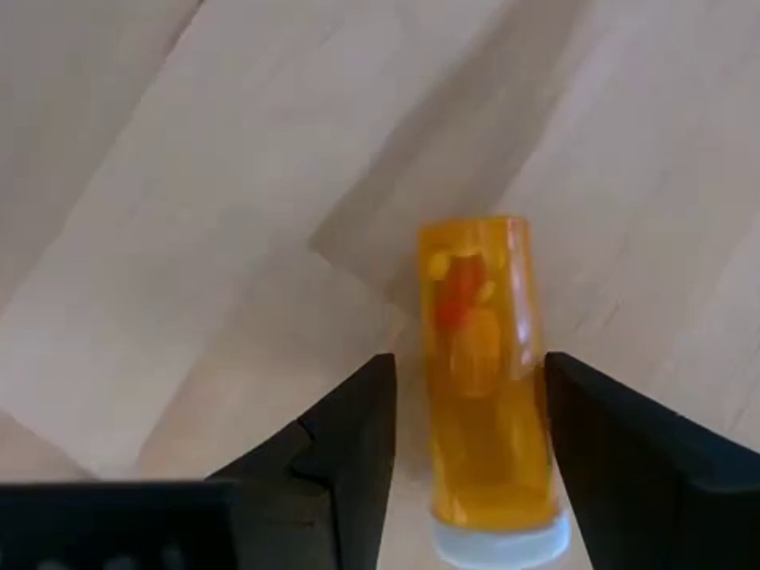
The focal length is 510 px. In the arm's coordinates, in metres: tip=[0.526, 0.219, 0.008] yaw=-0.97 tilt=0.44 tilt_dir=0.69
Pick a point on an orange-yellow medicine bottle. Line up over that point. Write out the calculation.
Orange-yellow medicine bottle: pixel (483, 364)
Going straight down, the gripper lands at: (479, 372)
Offset right in the picture ≈ 0.000 m
Offset up in the picture ≈ 0.002 m
Picture right, in the arm's axes = (cos(yaw), sin(yaw)) = (cos(-0.97), sin(-0.97)) = (0.565, -0.825)
Picture up, in the arm's axes = (-sin(yaw), cos(yaw)) = (0.825, 0.565)
Move = offset right × picture right + offset up × picture up = 0.000 × (0.565, -0.825) + 0.002 × (0.825, 0.565) = (0.002, 0.001) m
New position = tip + move = (0.526, 0.219) + (0.002, 0.001) = (0.528, 0.220) m
Distance to move = √(0.002² + 0.001²) = 0.002 m
Lined up to begin with (within 0.02 m)? 0.002 < 0.02, so yes
